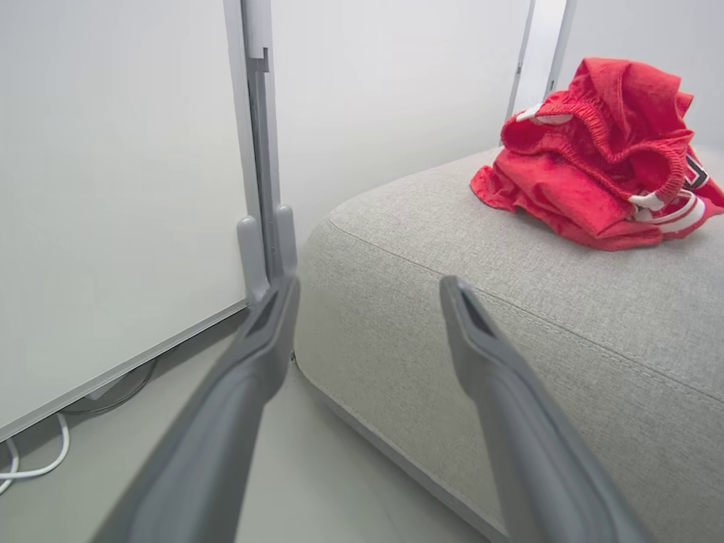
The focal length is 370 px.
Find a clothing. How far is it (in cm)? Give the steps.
Location: (598, 168)
Edges: (579, 242), (654, 68)
Span in the image = sqrt((654 - 579)^2 + (242 - 68)^2) = 189 px
Physical span: about 15.2 cm
Depth = focal length * physical span / span in the image = 370 * 15.2 / 189 = 29.8 cm
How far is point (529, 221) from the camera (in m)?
0.370
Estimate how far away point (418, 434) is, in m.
0.374
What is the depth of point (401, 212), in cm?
40.6
